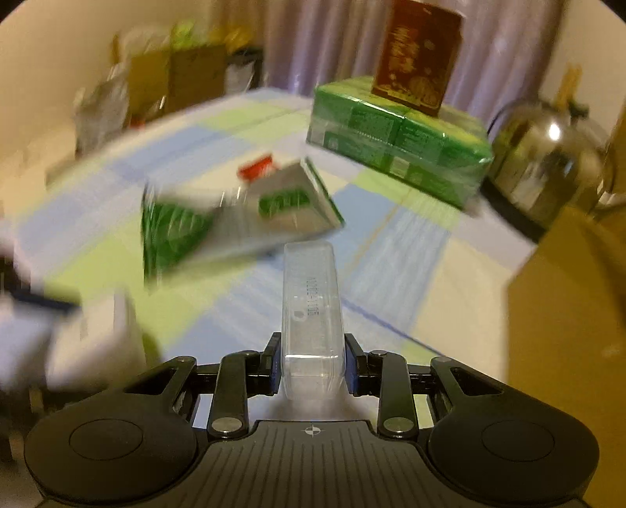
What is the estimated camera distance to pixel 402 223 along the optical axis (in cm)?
32.5

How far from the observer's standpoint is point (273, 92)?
23.69 inches

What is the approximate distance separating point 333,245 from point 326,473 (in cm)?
24.8

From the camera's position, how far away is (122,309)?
0.13 m

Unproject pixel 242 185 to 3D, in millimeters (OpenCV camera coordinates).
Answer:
(-80, -99, 325)

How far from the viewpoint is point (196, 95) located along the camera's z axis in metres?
1.01

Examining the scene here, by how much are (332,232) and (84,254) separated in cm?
25.2

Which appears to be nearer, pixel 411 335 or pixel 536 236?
pixel 411 335

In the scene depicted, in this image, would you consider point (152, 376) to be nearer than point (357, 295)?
Yes

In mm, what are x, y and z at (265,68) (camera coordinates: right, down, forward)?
(-251, -1098, 1301)

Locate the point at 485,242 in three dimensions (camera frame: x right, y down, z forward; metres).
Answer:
(0.228, -0.037, 0.335)

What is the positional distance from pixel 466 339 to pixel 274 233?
0.639 ft

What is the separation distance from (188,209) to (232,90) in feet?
4.42

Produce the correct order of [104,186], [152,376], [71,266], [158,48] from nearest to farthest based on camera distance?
[152,376] → [71,266] → [104,186] → [158,48]

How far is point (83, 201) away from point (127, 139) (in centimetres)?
17.2

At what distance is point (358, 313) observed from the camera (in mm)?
233

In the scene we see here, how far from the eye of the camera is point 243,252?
0.24m

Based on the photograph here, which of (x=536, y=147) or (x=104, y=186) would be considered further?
(x=536, y=147)

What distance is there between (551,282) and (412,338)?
0.14 meters

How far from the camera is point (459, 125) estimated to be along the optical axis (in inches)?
14.59

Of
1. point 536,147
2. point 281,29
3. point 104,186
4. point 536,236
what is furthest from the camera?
point 281,29

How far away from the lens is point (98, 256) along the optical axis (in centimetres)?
22.2

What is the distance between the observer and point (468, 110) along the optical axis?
1044mm
